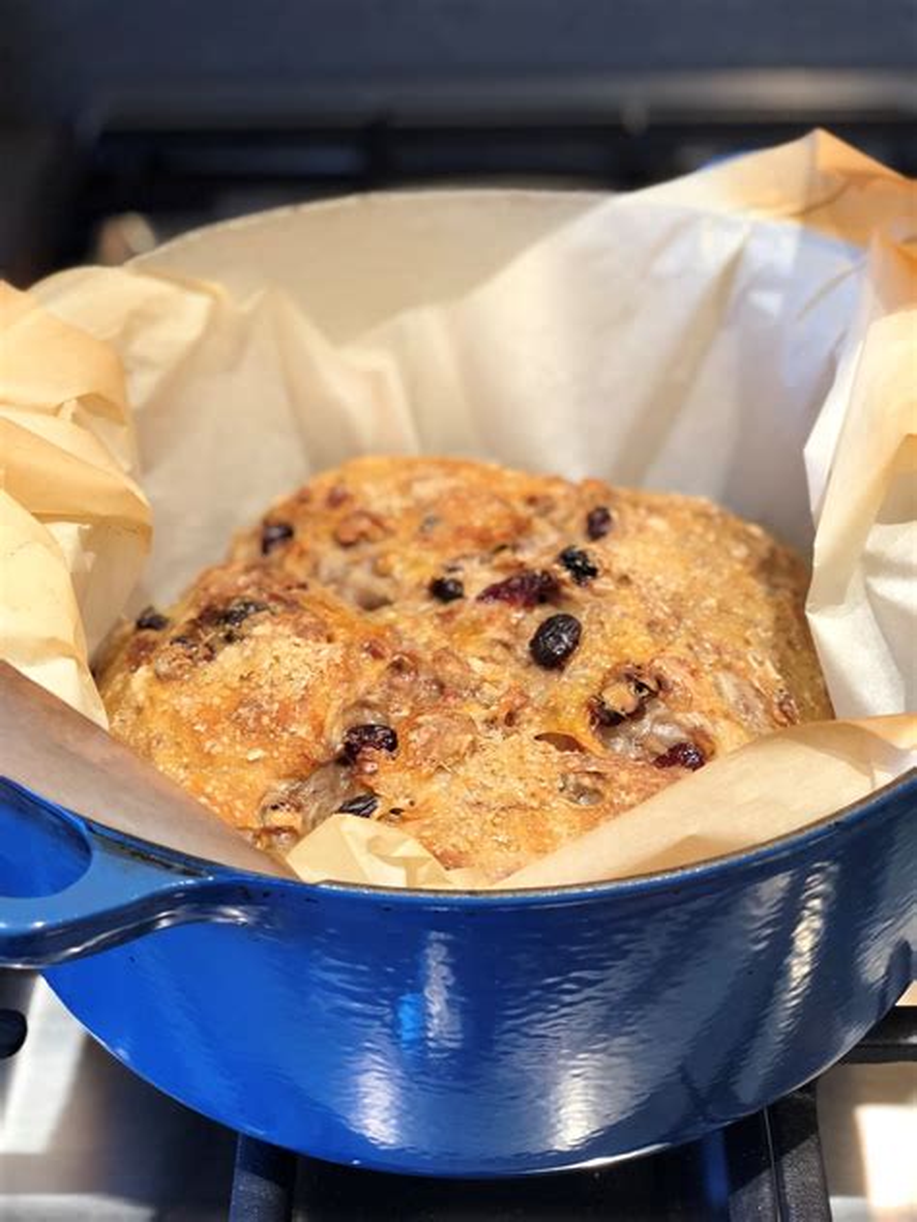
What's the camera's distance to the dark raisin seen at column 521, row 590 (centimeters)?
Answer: 67.6 centimeters.
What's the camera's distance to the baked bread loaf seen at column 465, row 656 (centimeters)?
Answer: 66.1 centimeters.
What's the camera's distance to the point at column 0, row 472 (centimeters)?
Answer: 64.0 centimeters.
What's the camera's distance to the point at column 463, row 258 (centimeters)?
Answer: 77.2 centimeters.
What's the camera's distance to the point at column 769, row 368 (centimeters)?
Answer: 75.6 centimeters.
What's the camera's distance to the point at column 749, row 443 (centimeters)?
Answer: 77.0 centimeters.
